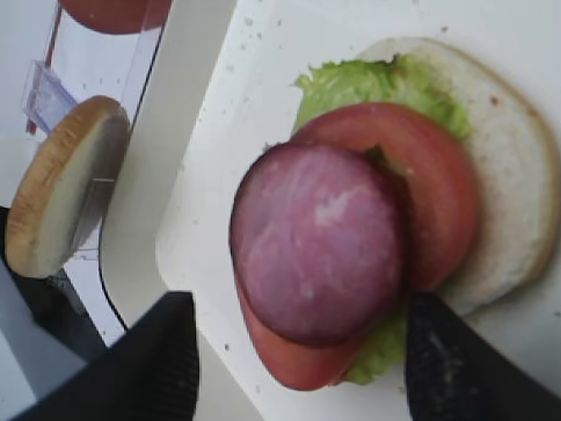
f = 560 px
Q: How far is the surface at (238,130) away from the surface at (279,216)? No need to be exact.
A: 4 in
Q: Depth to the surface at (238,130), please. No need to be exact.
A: 9 in
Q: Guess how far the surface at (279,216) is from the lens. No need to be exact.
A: 6 in
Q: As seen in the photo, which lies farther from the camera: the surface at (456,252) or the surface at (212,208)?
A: the surface at (212,208)
